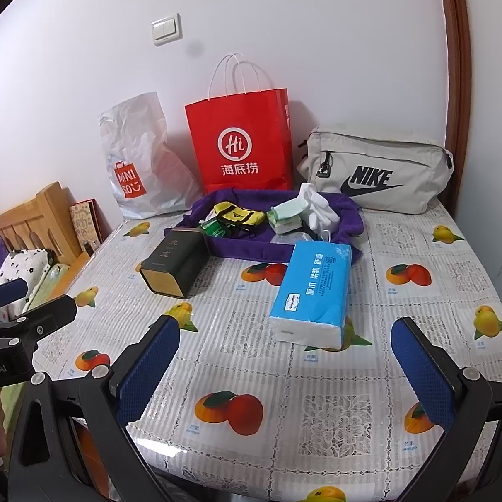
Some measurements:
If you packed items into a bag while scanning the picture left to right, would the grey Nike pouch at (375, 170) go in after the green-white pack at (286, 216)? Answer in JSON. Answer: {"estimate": "yes"}
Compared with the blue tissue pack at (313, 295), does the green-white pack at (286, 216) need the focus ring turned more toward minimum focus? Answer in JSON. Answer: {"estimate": "no"}
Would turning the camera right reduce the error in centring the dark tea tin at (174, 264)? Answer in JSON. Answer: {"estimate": "no"}
